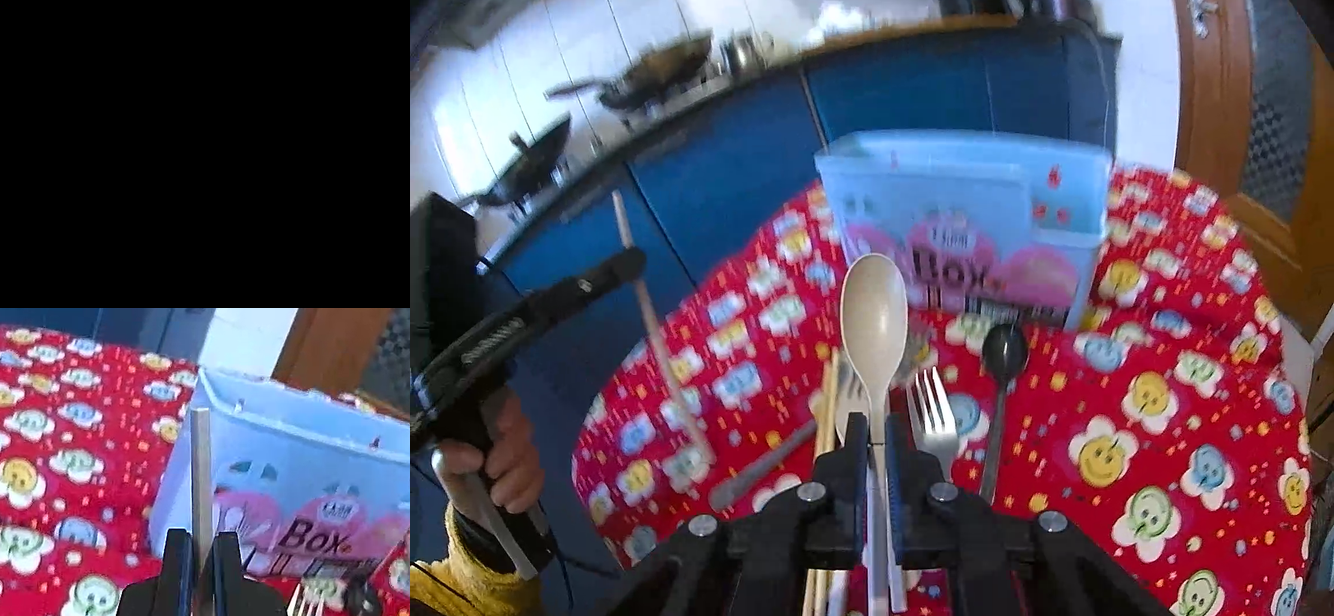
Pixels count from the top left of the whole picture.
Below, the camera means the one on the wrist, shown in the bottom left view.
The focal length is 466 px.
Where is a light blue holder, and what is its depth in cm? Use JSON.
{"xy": [295, 465], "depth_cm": 26.5}
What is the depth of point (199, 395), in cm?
27.2
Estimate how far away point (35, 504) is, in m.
0.295
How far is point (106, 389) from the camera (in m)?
0.458
